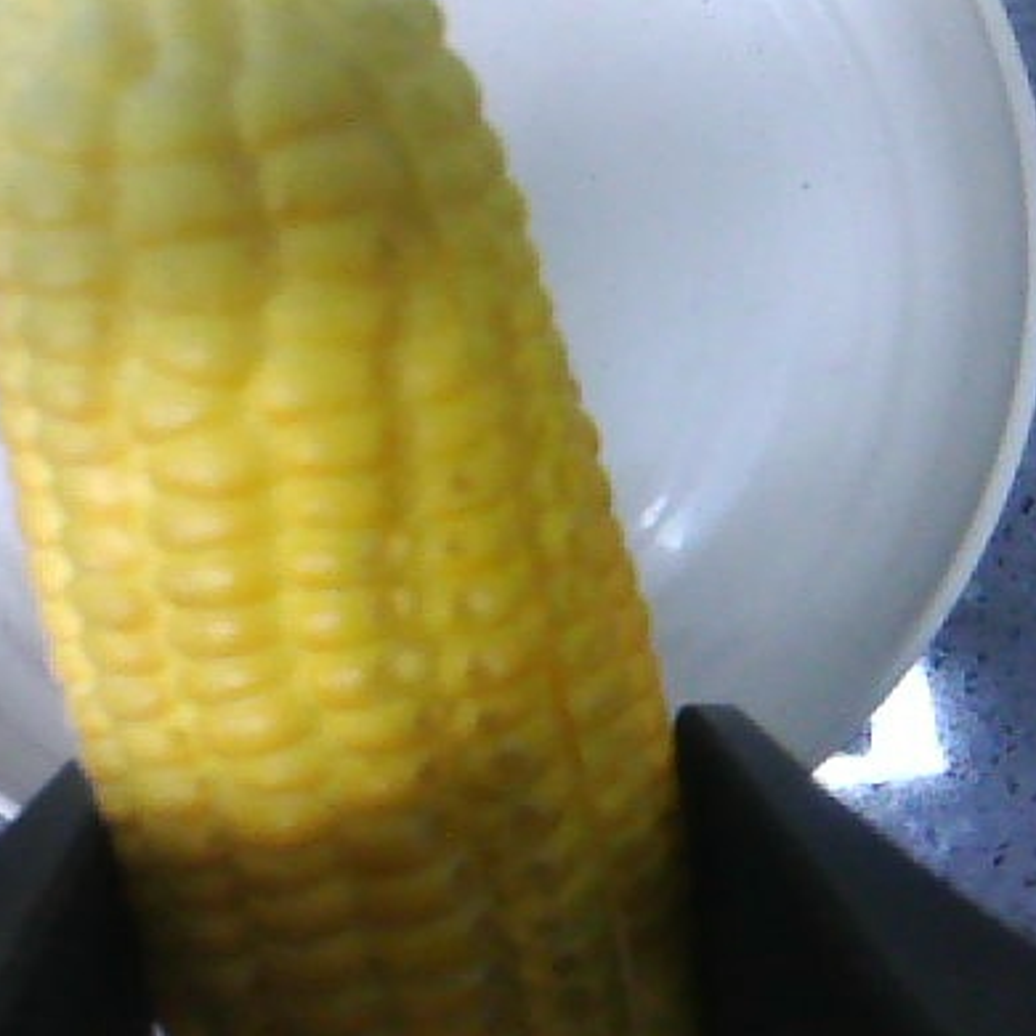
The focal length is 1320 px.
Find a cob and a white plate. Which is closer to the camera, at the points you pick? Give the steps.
Cob: at (354, 662), depth ≈ 8.6 cm
White plate: at (761, 96), depth ≈ 20.8 cm
Comparison: 8.6 < 20.8
Answer: cob
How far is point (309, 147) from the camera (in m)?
0.08
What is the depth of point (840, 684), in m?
0.19
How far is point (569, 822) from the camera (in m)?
0.10
